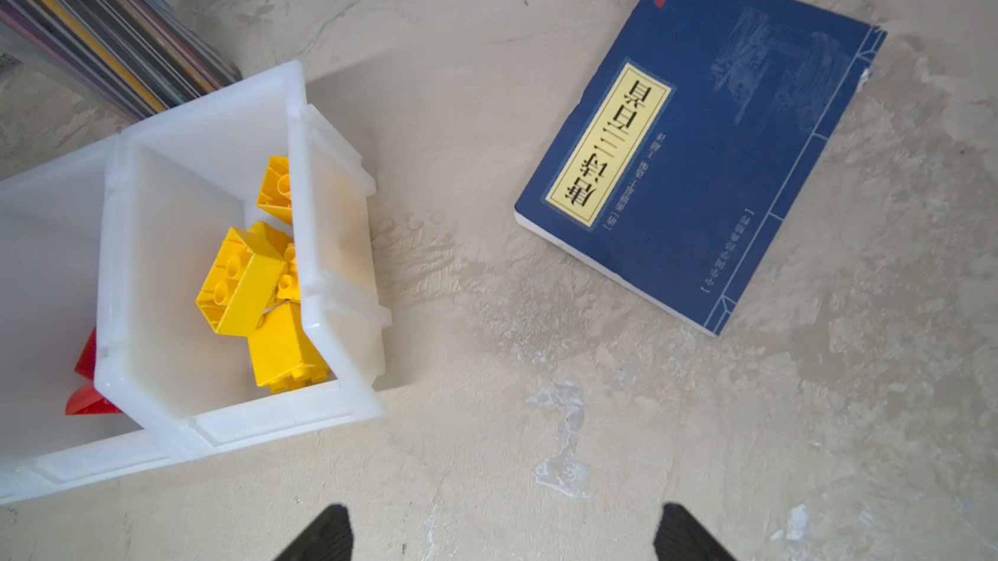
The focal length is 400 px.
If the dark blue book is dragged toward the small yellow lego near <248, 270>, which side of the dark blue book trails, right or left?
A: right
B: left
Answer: A
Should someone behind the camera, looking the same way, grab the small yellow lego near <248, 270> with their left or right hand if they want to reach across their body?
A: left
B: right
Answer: B
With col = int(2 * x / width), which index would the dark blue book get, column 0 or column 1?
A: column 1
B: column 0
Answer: A
